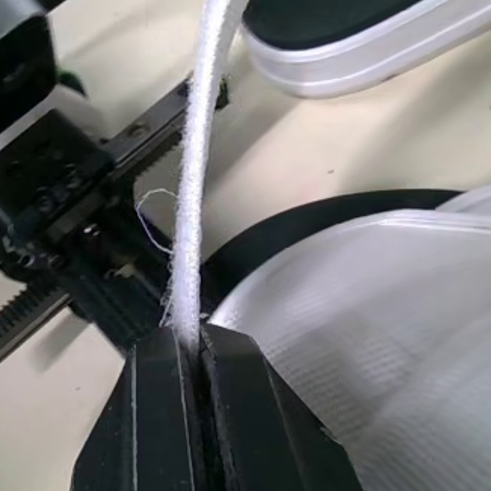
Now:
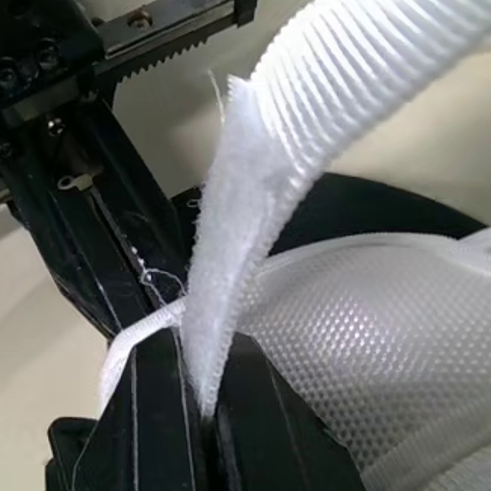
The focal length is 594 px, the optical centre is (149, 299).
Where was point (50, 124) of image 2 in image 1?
[87, 230]
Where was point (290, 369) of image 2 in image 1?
[334, 340]
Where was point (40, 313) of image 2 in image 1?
hidden
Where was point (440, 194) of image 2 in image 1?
[428, 183]
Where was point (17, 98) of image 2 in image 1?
[55, 217]
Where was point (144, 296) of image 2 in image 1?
hidden
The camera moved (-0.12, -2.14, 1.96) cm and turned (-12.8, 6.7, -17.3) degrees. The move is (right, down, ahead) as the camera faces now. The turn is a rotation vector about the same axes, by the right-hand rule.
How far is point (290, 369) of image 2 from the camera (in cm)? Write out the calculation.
Match in image 1: (334, 340)
Lens distortion: small
Without the rotation = (334, 340) rotated by (12.8, -6.7, 17.3) degrees = (261, 251)
Shift in y = 251 - 369 = -118 px
Pixels from centre = 251 - 299 = -48 px
Depth = (focal length * move down - pixels from centre * move ahead) / shift = (594 * (-2.14) - (-48) * 1.96) / (-118) = (-1271.16 - (-94.08)) / (-118) = -1177.08 / (-118) = 10.0 cm
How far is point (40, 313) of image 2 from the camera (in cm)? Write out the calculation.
Match in image 1: hidden, so can't triangulate
Estimated depth ≈ 18.2 cm
